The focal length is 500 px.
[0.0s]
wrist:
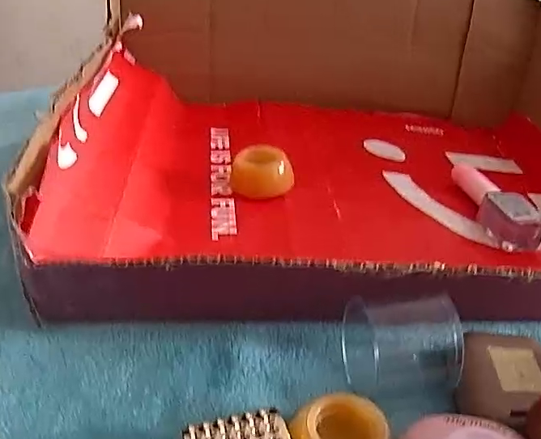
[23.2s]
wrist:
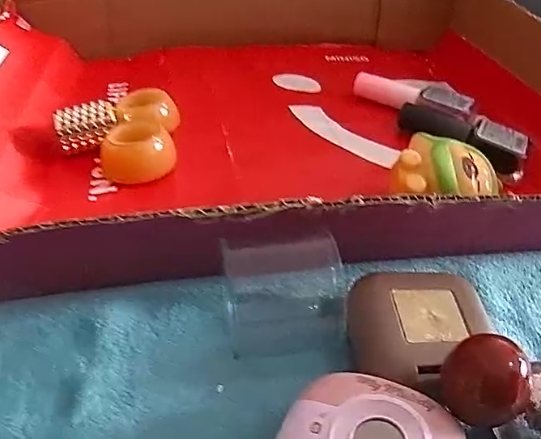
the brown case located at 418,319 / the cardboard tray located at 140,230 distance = 9.2 cm
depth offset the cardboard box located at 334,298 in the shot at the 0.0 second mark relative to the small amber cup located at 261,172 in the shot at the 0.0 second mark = -8.8 cm
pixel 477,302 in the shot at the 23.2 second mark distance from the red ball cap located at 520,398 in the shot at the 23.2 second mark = 5.0 cm
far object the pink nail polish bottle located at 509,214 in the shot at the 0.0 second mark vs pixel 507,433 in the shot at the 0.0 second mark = The pink nail polish bottle located at 509,214 in the shot at the 0.0 second mark
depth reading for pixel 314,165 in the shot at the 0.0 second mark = 32.1 cm
